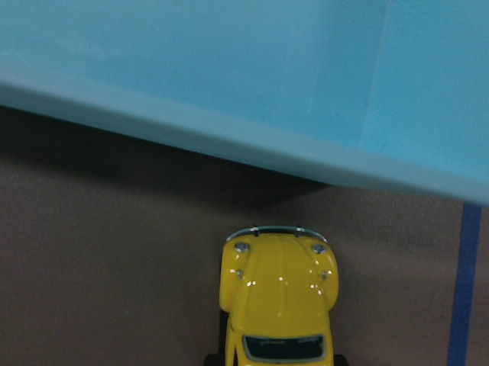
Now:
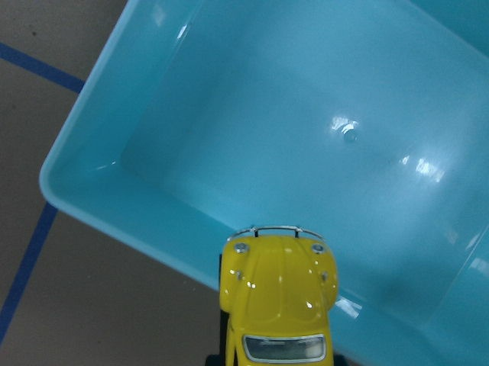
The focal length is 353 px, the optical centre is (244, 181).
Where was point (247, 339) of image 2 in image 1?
moved
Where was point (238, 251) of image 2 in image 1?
moved
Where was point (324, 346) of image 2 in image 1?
moved
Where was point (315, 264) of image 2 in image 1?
moved
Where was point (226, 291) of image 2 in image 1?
moved
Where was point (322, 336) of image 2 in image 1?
moved
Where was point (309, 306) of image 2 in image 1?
moved
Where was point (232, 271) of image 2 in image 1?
moved
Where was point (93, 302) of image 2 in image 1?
out of view
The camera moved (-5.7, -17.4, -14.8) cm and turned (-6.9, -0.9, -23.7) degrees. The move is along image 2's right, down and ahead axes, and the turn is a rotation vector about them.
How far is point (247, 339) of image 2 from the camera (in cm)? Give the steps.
Same point in image 1: it moved, so can't triangulate
Depth ≈ 11.2 cm
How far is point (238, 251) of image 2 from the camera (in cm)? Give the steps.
Same point in image 1: it moved, so can't triangulate
Depth ≈ 13.0 cm
